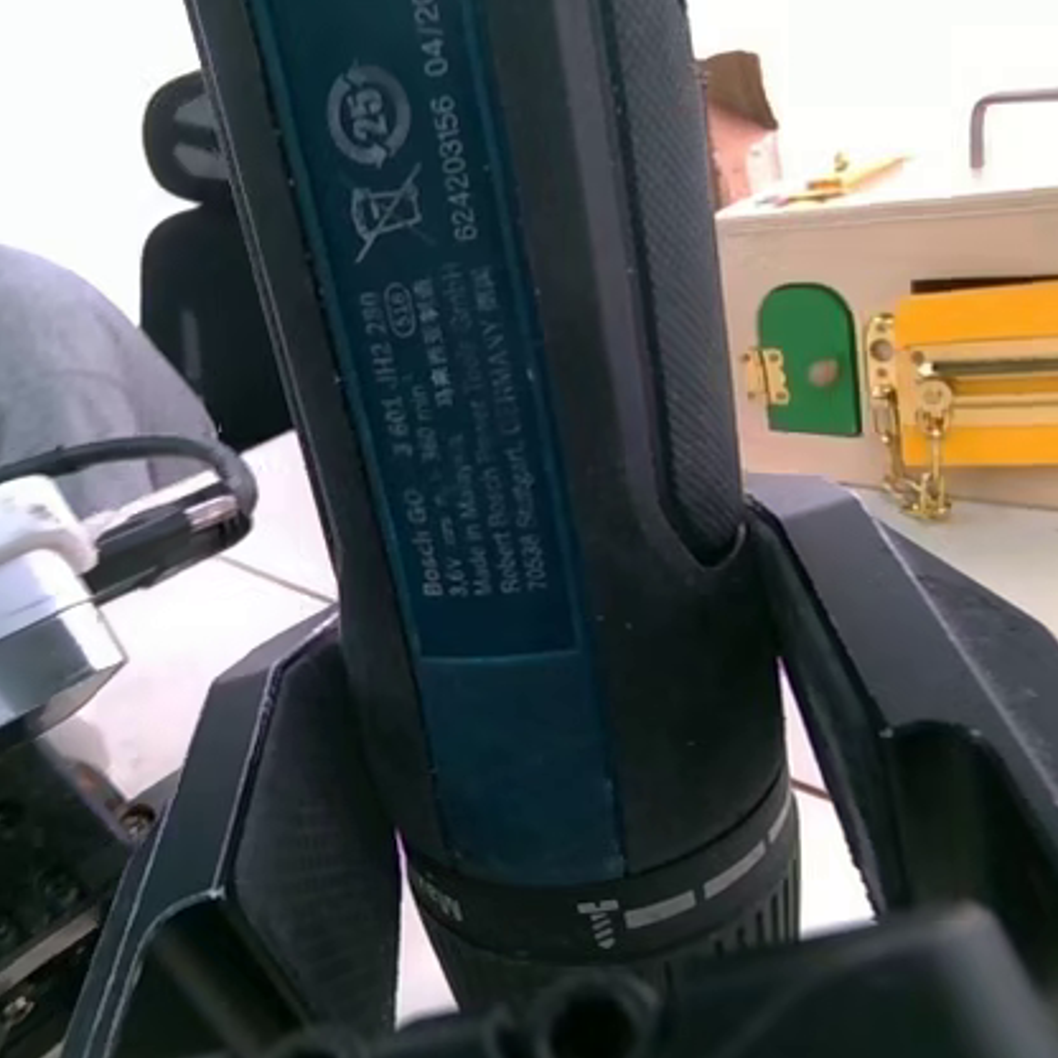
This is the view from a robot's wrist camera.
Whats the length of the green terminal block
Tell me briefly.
Roughly 65 mm.

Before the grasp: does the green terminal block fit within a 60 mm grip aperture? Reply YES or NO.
YES

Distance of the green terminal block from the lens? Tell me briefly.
Around 442 mm.

